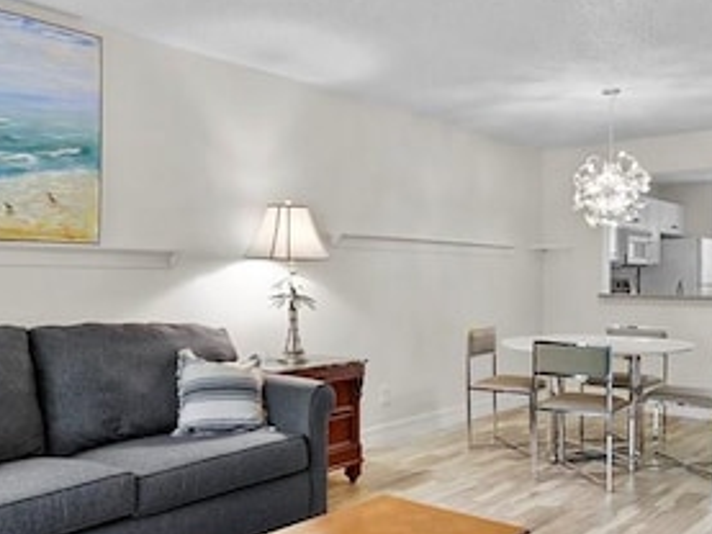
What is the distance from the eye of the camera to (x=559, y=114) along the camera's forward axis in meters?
5.28

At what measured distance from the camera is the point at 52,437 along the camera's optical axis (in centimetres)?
291

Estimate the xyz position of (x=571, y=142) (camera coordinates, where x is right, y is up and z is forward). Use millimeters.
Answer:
(1837, 1054, 6335)

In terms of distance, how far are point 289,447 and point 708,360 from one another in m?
4.19

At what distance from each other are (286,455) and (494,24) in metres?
2.16

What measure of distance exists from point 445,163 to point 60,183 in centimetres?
306

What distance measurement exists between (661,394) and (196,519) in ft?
9.46

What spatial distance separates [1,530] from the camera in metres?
2.20

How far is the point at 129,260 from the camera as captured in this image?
3.75 meters

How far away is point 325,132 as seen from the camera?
472 cm

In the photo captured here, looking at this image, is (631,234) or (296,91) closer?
(296,91)

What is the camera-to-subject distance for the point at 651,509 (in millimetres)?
3600

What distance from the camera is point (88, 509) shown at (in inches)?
94.1

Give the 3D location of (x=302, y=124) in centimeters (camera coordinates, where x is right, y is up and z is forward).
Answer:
(-32, 86, 457)

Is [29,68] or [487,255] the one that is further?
[487,255]

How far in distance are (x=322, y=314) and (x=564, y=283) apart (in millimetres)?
2894

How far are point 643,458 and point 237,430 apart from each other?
109 inches

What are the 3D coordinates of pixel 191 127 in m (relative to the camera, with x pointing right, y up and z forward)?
(-0.87, 0.74, 3.99)

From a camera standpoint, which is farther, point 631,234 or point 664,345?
point 631,234

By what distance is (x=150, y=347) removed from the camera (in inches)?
130

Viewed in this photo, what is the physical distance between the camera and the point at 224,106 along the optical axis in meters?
4.14

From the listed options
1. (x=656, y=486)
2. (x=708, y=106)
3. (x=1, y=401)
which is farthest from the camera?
(x=708, y=106)

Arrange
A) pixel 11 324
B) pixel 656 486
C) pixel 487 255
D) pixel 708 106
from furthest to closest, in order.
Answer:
pixel 487 255 → pixel 708 106 → pixel 656 486 → pixel 11 324
